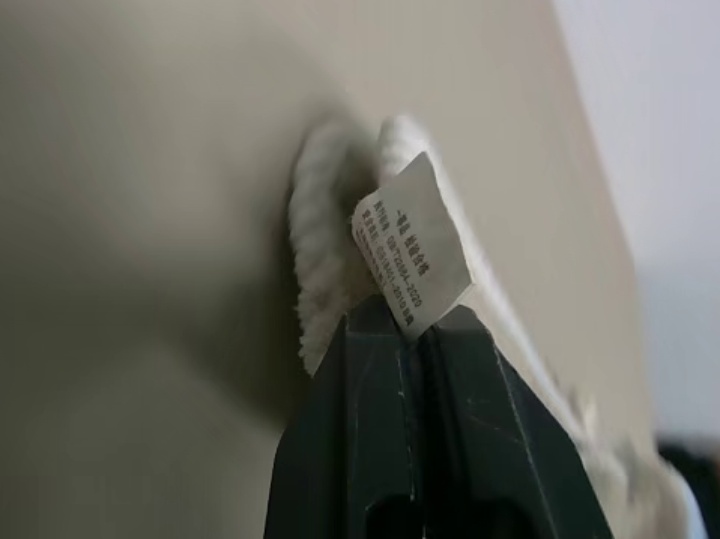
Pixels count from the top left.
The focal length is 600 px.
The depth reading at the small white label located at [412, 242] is 8.4 centimeters.
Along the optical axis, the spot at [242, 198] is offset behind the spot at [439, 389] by 5.7 centimeters.
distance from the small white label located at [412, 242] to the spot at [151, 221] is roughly 4.9 centimeters
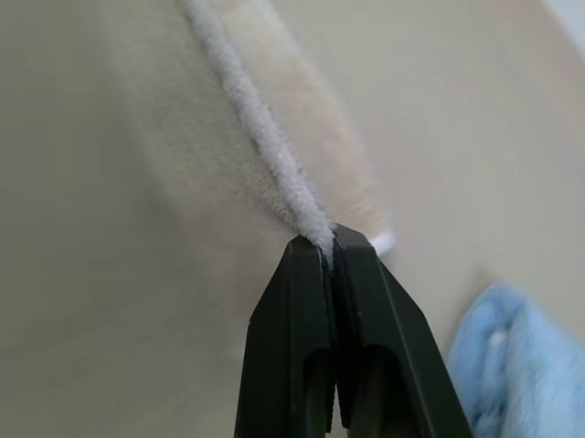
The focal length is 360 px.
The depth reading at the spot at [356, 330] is 6.1 centimeters.
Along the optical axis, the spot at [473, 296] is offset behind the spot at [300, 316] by 16.7 centimeters.
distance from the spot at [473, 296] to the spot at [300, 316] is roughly 20.6 centimeters
